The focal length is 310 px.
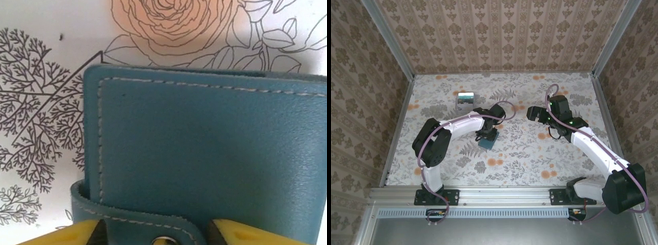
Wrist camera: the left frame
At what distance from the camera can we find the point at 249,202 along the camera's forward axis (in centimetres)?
8.6

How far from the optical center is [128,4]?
9.6 cm

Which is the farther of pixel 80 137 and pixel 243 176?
pixel 80 137

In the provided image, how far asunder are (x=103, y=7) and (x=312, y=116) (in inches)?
2.71

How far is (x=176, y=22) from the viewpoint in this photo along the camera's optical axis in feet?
0.317

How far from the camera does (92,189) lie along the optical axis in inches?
3.66

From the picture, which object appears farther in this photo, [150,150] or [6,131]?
[6,131]

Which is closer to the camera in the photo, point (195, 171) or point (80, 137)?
point (195, 171)

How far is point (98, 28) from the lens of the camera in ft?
0.326

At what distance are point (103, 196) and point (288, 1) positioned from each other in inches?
3.15

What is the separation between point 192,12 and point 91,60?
36 millimetres

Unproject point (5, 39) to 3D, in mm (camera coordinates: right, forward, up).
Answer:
(-54, 103, 28)

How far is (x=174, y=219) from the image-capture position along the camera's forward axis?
0.289ft

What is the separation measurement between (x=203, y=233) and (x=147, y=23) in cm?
6.6

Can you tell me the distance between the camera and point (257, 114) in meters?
0.079

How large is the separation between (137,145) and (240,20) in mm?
49

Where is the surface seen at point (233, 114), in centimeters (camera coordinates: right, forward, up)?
(1.8, 8.0, 0.2)

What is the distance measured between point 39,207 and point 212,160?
0.076 metres

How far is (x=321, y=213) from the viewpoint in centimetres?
9.0

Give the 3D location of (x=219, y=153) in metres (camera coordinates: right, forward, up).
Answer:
(0.015, 0.083, -0.008)

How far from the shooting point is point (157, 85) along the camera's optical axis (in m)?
0.082
